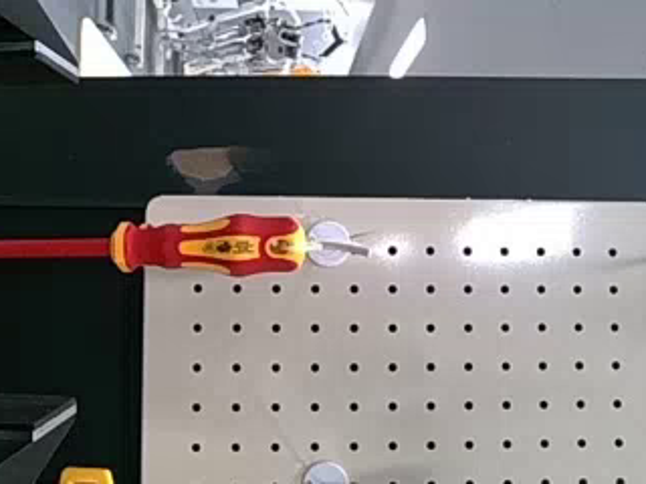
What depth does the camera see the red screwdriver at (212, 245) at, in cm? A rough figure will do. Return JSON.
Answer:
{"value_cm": 23}
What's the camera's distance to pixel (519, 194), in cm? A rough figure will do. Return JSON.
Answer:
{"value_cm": 38}
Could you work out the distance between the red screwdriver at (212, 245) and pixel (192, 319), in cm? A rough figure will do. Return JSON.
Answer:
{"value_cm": 12}
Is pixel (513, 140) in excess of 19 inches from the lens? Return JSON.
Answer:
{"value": false}
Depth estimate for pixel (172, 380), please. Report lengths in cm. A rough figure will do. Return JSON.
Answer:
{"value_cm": 32}
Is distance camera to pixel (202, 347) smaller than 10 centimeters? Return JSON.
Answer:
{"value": false}
